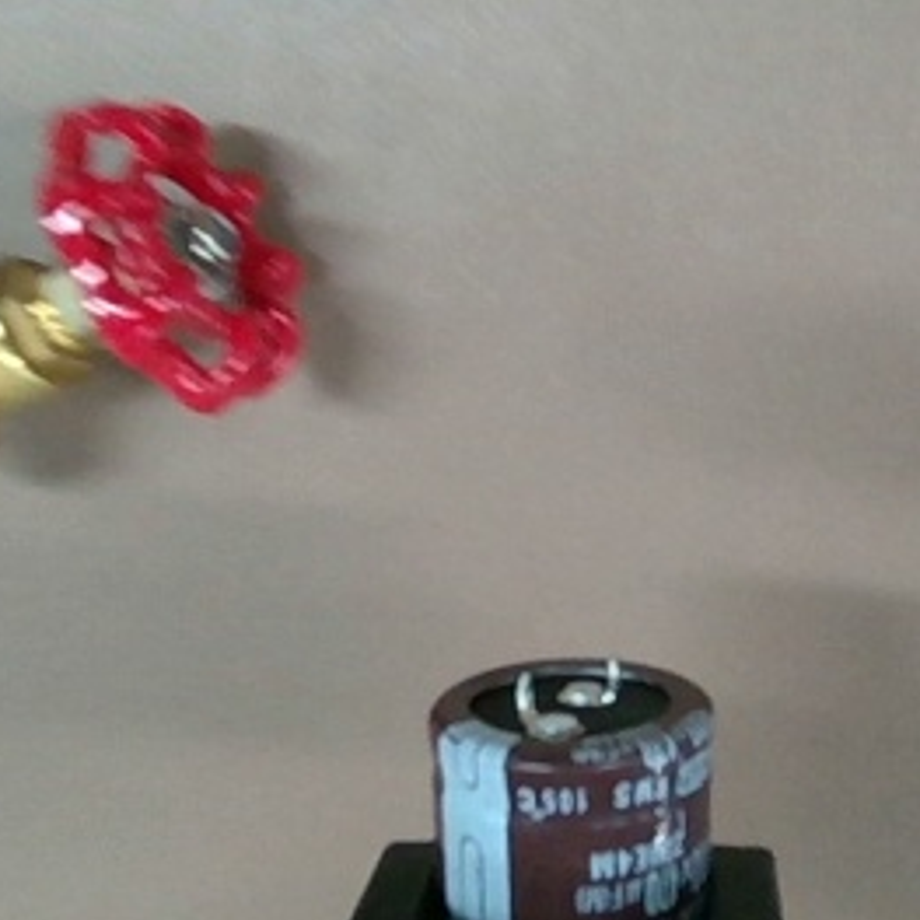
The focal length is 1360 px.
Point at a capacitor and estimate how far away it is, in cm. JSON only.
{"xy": [571, 760], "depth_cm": 13.1}
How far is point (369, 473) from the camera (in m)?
0.246
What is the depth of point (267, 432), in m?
0.246
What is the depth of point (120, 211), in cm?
19.5
